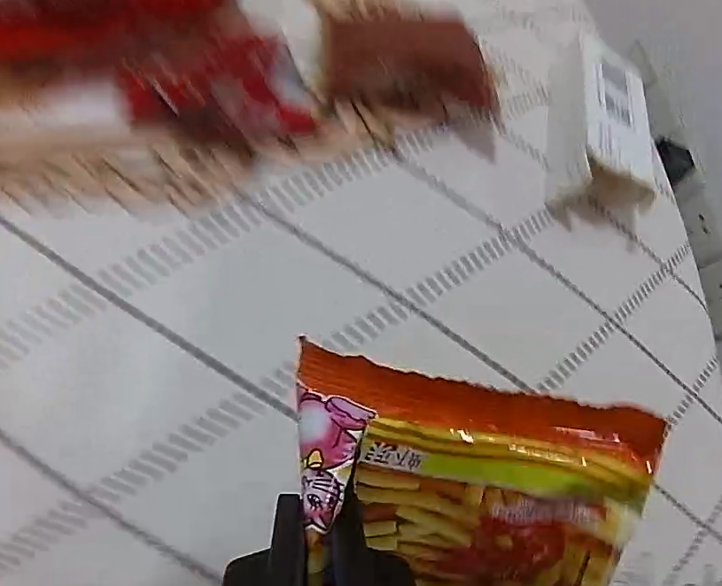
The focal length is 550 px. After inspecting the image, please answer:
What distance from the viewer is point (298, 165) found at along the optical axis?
9.17 inches

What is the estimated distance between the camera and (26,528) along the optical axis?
0.143 metres

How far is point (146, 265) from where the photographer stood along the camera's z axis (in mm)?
194

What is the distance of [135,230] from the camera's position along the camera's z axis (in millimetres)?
197

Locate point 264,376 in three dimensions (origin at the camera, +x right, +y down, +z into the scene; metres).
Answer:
(-0.035, 0.030, 0.192)

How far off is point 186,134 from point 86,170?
0.046m

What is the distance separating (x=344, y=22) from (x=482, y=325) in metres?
0.177

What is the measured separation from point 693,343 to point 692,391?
32 millimetres

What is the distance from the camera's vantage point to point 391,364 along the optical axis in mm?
211

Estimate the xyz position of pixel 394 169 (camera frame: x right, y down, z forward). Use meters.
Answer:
(0.016, -0.058, 0.250)

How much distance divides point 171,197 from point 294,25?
0.435ft

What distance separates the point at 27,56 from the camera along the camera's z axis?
18.5 centimetres

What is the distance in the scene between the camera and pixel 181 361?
0.605 ft

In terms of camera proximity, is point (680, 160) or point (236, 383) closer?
point (236, 383)

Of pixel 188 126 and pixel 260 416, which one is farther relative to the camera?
pixel 188 126

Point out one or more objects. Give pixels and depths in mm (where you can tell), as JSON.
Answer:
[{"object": "white box", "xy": [606, 121], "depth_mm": 275}, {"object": "brown wrapper", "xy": [402, 59], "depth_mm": 246}, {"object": "orange snack bag", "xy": [495, 511]}, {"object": "red wrapper", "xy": [221, 86], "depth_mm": 211}]

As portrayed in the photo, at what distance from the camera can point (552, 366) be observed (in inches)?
9.39

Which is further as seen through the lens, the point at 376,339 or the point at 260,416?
the point at 376,339
